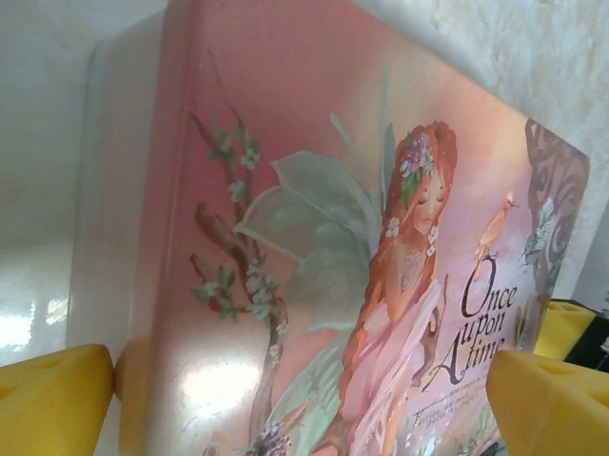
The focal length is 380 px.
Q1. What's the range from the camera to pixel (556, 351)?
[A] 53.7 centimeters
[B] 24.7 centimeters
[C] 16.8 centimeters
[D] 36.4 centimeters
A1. B

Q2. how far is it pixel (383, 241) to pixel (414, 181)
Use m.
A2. 0.019 meters

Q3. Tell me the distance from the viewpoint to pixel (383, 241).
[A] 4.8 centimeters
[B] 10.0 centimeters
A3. B

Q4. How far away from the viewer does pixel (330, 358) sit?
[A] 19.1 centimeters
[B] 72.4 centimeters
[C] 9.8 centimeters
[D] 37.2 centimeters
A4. C

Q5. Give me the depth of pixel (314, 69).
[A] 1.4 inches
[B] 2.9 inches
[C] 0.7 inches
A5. B

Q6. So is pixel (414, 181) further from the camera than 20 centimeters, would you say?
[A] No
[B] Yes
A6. A

